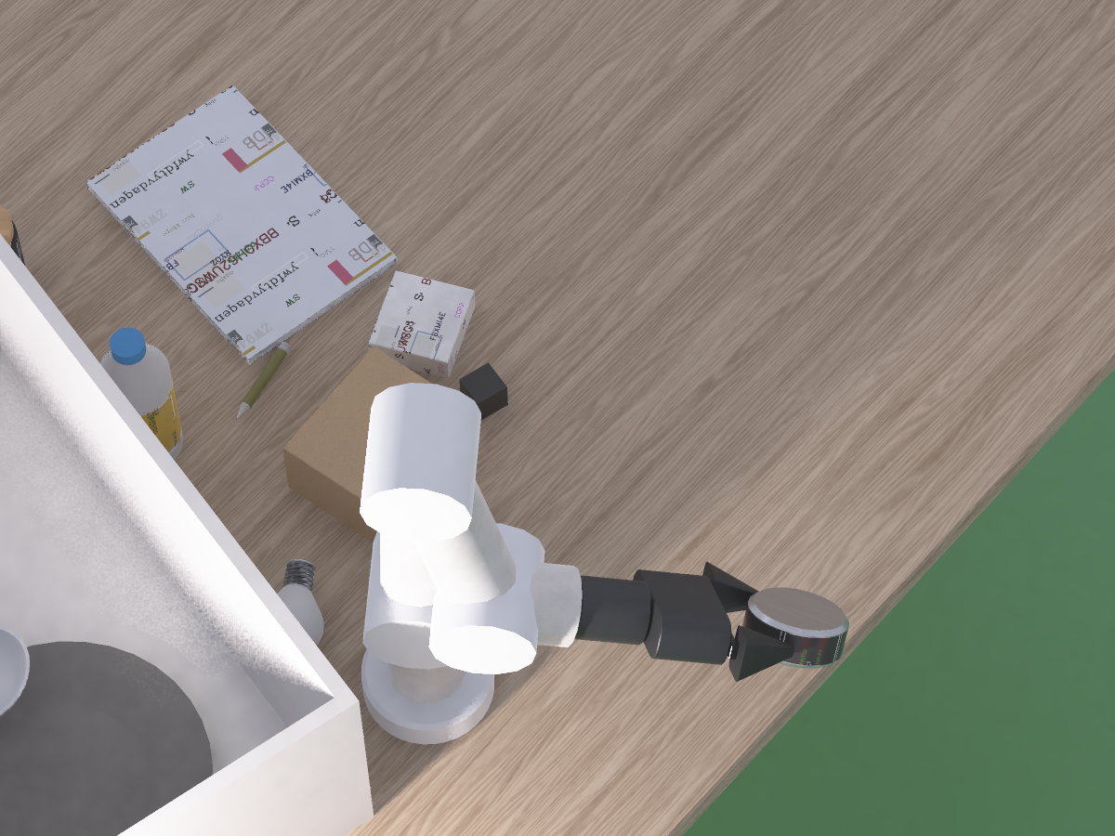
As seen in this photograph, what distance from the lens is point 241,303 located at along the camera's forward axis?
3.616m

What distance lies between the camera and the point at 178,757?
11.103 feet

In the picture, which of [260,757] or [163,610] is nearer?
[260,757]

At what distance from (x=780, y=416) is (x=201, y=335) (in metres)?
0.527

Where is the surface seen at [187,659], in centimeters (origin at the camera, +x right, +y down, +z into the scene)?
(-31.9, 20.8, 344.3)

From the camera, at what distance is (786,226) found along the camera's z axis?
3.662 m

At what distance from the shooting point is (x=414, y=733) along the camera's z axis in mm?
3382

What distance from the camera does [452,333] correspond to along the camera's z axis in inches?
140.77

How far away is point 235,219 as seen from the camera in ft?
12.013

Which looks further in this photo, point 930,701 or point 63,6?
point 930,701

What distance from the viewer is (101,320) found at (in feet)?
11.879

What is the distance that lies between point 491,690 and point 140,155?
649 millimetres

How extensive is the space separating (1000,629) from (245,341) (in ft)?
3.947

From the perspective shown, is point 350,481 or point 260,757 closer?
point 260,757

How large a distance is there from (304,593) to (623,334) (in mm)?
398

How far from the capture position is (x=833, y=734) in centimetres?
440.2

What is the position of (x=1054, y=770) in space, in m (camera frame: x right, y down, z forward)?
(0.543, 0.386, 4.377)
